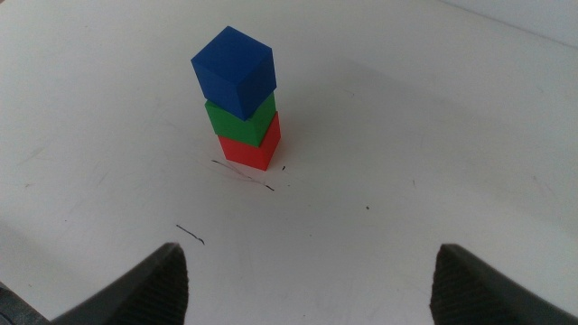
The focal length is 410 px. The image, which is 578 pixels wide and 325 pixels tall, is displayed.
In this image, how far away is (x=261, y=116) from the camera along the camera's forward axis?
389 mm

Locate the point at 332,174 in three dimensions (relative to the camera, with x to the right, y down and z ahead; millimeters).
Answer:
(56, 11, 459)

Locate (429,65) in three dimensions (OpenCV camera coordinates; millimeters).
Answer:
(192, -130, 537)

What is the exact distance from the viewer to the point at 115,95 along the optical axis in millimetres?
545

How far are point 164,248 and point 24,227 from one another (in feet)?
1.394

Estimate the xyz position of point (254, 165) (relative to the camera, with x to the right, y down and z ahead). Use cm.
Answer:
(-3.3, 0.1, 46.3)

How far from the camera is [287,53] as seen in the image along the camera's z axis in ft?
1.856

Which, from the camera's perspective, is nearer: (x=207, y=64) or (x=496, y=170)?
(x=207, y=64)

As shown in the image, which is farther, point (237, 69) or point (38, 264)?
point (38, 264)

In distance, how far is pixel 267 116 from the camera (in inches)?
15.94

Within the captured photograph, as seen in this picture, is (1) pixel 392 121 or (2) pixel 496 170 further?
(1) pixel 392 121

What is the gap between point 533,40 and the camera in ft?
1.795

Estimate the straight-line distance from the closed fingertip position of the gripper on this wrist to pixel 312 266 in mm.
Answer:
296

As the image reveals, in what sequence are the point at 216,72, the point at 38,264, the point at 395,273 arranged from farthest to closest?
the point at 38,264, the point at 395,273, the point at 216,72

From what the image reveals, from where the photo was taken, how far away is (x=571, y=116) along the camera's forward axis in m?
0.479

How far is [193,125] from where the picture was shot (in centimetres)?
51.0

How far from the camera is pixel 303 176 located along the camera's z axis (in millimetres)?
460

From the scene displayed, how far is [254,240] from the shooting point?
16.70 inches

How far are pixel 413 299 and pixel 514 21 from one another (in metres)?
0.414

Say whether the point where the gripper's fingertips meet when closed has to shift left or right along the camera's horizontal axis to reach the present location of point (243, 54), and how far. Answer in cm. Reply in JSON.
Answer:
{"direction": "left", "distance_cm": 4.1}

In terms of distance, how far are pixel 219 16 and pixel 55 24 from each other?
255mm

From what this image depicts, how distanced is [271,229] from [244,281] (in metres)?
0.059

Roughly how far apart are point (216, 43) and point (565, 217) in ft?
1.262

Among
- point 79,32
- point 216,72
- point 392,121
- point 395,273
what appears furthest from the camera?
point 79,32

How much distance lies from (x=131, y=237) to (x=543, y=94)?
50.9 cm

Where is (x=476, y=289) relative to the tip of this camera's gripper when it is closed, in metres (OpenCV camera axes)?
(0.037, -0.004, -0.026)

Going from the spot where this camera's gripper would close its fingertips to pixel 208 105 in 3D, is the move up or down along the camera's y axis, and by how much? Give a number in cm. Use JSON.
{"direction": "up", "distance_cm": 8.9}
